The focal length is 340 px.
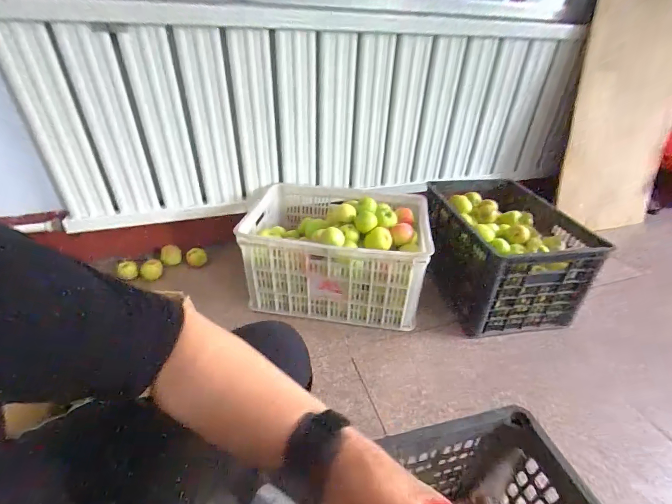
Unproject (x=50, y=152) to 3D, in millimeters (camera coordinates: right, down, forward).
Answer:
(-880, -306, 1045)

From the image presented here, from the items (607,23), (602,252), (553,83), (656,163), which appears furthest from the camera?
(656,163)

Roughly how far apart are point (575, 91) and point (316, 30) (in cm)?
107.6

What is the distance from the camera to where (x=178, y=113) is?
44.89 inches

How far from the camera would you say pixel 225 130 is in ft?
4.783

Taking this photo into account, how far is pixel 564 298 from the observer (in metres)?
0.964

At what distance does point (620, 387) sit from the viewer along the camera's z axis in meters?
0.852

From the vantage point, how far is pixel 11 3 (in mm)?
814

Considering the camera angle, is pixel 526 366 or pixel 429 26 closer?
pixel 526 366

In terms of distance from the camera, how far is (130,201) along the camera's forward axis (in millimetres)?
1126

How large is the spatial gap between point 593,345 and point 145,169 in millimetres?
1510

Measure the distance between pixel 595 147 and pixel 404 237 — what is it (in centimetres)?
120.1

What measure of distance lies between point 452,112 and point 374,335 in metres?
0.999

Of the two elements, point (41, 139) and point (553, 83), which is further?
point (553, 83)

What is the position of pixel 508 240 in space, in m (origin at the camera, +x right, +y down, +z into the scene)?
(0.522, -0.035, 1.022)

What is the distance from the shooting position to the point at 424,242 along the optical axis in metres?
1.014

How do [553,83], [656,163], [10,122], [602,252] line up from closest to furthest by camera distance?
[602,252], [10,122], [553,83], [656,163]

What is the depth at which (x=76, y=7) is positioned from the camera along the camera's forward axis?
839 mm

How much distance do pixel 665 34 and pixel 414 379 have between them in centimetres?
146.1

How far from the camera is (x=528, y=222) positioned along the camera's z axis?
3.617 ft

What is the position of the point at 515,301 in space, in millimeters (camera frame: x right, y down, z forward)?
(502, 138, 946)

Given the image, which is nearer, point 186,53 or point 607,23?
point 186,53

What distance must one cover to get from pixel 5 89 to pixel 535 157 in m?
1.966
